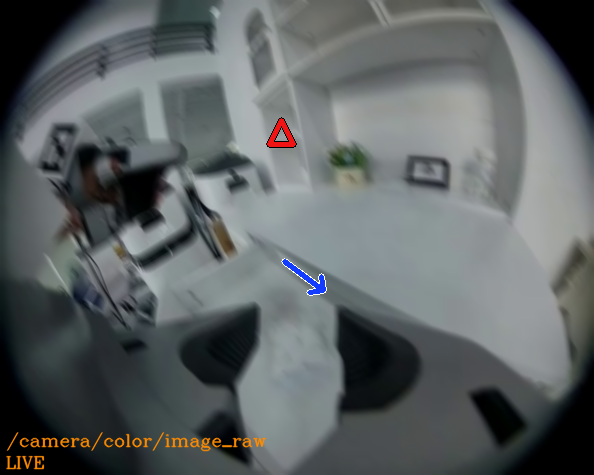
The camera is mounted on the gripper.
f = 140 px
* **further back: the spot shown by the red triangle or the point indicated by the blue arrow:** The spot shown by the red triangle
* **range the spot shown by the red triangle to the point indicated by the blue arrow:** 84.7 cm
